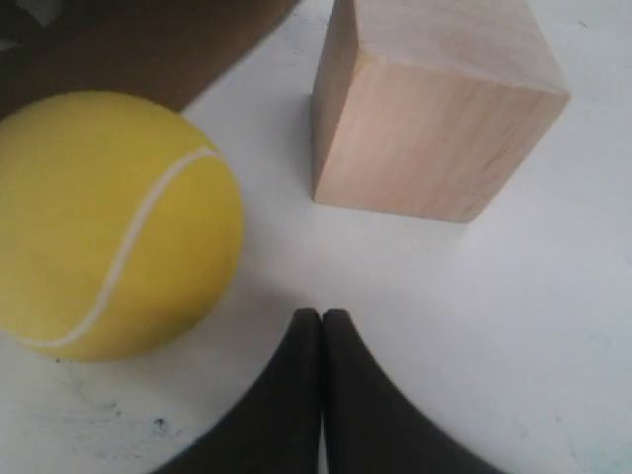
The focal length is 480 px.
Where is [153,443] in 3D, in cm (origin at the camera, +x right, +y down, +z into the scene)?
(-3.7, 5.3, 11.4)

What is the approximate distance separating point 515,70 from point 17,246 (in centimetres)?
12.6

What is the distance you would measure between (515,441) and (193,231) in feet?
0.338

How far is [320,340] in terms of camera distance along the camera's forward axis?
99 mm

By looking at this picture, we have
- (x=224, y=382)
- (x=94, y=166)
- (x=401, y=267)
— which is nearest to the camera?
(x=94, y=166)

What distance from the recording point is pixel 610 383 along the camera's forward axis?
0.150 meters

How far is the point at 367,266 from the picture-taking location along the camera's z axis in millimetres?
158

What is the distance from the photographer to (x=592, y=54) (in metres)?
0.283

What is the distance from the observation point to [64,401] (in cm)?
11.5

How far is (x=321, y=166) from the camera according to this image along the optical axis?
6.23 inches

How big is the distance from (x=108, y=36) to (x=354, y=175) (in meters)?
0.117

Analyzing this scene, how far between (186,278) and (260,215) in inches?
2.22

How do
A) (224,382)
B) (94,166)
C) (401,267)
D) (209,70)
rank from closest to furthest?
(94,166) < (224,382) < (401,267) < (209,70)

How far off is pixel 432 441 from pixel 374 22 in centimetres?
10.7

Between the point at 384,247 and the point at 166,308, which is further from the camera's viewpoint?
the point at 384,247

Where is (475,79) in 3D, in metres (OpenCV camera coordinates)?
(0.042, -0.035, 0.128)

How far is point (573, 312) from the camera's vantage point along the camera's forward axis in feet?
0.539

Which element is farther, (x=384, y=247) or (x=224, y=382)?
(x=384, y=247)

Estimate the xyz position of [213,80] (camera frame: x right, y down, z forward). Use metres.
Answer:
(-0.040, -0.054, 0.195)

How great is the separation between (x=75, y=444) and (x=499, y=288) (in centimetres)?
13.1

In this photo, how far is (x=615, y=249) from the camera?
0.616ft

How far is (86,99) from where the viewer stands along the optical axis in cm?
10.8

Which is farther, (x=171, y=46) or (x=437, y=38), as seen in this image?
(x=171, y=46)
